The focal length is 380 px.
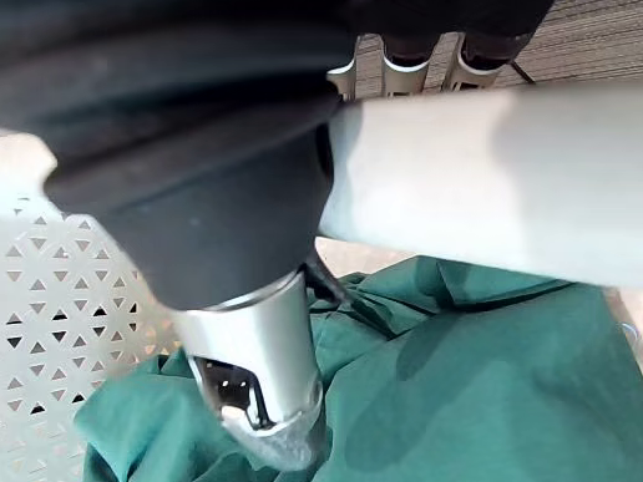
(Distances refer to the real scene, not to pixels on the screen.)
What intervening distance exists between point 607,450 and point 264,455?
9.5 centimetres

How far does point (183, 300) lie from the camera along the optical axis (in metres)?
0.06

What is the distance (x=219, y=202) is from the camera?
51mm

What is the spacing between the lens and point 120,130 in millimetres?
42

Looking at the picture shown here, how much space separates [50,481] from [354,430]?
14.4 cm

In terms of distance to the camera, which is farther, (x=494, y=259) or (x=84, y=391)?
(x=84, y=391)

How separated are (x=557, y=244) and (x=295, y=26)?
4.5 centimetres

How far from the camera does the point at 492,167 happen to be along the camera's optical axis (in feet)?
0.16

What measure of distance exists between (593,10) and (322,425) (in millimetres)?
647

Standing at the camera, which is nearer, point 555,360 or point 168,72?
point 168,72

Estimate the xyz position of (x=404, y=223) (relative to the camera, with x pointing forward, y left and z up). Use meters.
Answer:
(0.063, -0.014, 0.003)

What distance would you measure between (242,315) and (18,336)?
0.13 metres

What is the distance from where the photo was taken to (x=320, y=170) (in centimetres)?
6.0

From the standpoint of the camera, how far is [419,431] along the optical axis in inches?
4.68

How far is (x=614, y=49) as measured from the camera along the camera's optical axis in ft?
1.53

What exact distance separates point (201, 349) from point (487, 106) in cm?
5.8

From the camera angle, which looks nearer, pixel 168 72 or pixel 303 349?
pixel 168 72

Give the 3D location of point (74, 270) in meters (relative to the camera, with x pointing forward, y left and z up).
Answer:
(0.161, 0.103, -0.012)

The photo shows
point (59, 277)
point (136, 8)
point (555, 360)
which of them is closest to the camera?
point (136, 8)

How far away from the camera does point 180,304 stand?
0.06 meters

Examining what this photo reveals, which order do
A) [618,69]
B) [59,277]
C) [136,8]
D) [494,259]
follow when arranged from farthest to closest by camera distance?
1. [618,69]
2. [59,277]
3. [494,259]
4. [136,8]

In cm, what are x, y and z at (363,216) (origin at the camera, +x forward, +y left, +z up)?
(6.7, -0.8, 0.5)

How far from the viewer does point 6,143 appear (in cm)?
12.5
